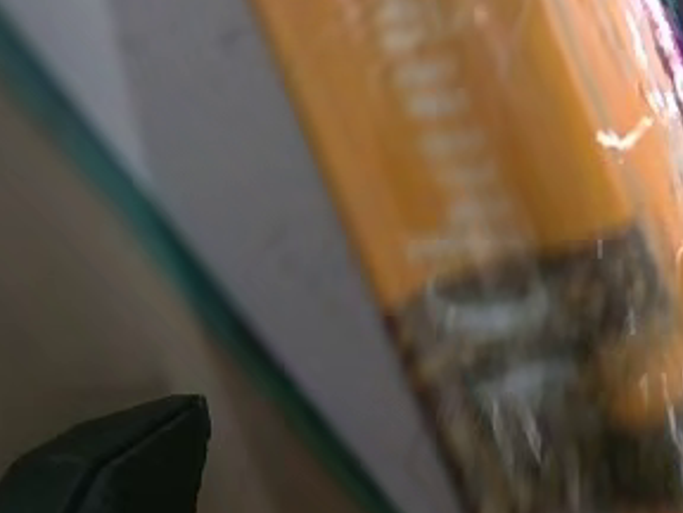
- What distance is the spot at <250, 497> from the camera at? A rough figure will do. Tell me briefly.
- The spot at <250, 497> sits about 4 inches away.
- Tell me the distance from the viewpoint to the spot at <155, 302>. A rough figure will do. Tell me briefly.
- It's roughly 4 inches from the lens.
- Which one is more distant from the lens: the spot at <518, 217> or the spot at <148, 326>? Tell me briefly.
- Probably the spot at <148, 326>.
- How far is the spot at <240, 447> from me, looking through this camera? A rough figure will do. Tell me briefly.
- 4 inches, roughly.
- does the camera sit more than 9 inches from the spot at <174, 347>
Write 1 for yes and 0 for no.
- 0
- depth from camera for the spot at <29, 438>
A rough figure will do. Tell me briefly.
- Around 3 inches.
